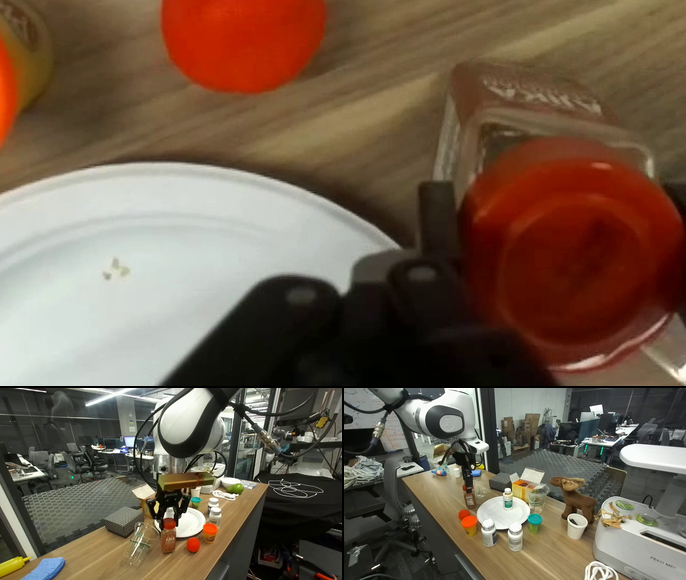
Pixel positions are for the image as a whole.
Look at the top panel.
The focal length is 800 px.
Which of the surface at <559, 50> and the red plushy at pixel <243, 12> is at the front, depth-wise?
red plushy at pixel <243, 12>
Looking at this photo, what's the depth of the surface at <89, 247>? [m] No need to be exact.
0.27
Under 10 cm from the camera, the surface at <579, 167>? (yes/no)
No
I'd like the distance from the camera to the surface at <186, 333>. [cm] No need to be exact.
28
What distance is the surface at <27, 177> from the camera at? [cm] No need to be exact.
26
